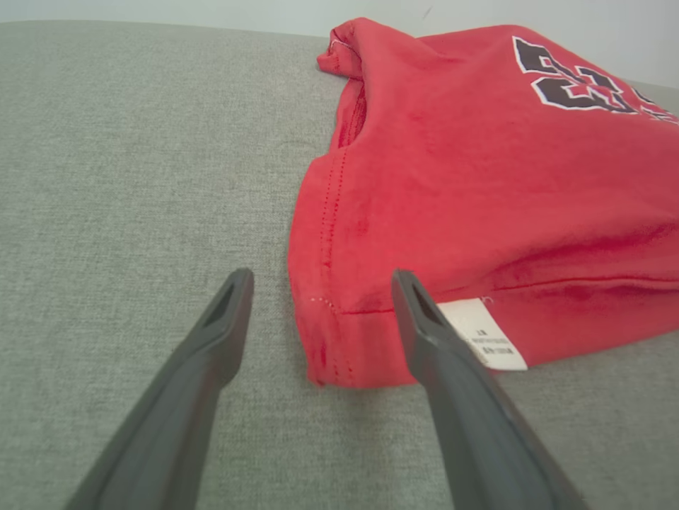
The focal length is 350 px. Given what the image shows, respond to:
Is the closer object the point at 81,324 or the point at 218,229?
the point at 81,324

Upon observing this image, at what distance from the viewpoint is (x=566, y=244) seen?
0.524 ft

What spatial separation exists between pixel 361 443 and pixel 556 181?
163mm

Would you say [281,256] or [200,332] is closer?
[200,332]

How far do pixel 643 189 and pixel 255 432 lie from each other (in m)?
0.219

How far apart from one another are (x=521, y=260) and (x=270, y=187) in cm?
12.2

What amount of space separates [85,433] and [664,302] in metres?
0.244

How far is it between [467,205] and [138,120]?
0.618 ft

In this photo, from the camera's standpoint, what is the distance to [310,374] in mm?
118

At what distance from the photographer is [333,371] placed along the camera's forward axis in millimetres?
118

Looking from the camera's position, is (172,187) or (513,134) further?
(513,134)

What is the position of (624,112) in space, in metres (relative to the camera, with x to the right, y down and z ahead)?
(0.169, -0.084, 0.212)

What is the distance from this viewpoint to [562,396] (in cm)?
13.8

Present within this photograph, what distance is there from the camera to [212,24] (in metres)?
0.491

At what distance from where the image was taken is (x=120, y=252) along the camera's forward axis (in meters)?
0.137

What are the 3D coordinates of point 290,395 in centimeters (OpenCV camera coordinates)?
(-1.7, 5.0, 11.8)

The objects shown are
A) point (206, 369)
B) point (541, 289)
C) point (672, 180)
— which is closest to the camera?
point (206, 369)

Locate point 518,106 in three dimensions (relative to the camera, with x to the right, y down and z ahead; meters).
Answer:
(0.107, -0.089, 0.214)

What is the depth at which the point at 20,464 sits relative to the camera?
0.092 m

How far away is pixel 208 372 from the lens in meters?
0.072

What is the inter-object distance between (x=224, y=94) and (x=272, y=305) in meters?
0.160

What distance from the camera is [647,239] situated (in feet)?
0.565

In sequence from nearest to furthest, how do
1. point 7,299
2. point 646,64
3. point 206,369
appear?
point 206,369, point 7,299, point 646,64
